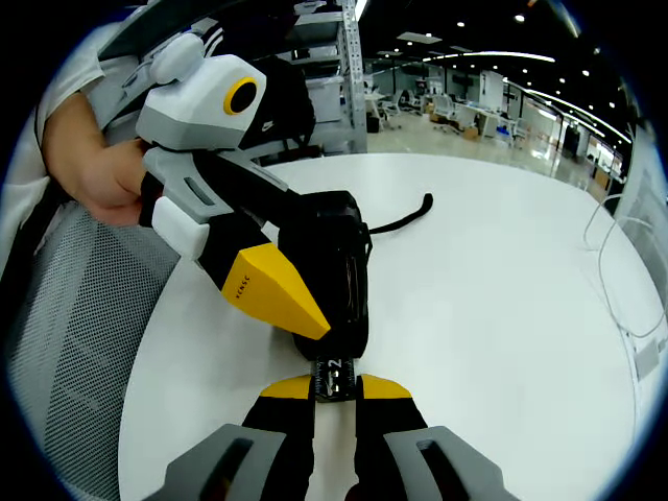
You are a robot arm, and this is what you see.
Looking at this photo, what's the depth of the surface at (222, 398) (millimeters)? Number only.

122

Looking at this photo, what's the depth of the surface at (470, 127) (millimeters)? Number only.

2734

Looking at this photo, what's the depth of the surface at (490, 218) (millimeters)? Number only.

233

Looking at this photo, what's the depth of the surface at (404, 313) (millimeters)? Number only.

161

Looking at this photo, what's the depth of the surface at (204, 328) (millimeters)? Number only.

165

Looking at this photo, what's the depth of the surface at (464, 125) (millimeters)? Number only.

2897

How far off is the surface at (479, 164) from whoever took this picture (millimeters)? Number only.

367

